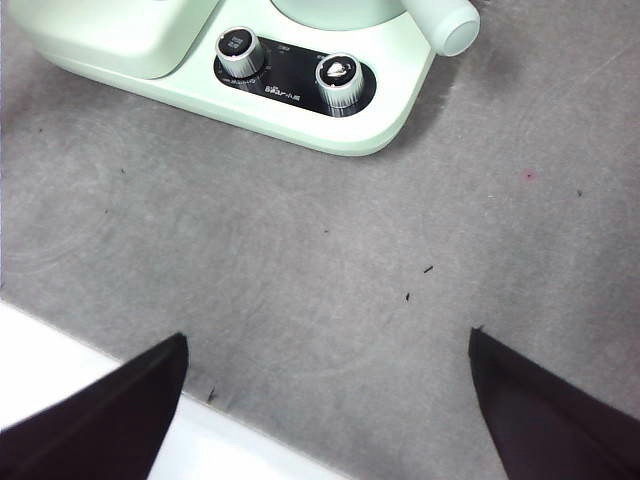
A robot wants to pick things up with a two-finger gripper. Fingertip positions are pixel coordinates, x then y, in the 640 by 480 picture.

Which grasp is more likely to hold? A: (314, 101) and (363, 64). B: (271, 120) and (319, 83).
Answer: A

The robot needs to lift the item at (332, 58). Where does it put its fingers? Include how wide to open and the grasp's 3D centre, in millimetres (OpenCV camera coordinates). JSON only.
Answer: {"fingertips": [[305, 93], [378, 75]], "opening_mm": 55, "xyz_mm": [10, -113, 332]}

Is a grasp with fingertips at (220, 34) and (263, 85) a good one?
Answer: Yes

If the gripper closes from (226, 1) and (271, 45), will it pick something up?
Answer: No

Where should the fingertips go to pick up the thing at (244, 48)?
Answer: [[212, 74], [276, 43]]

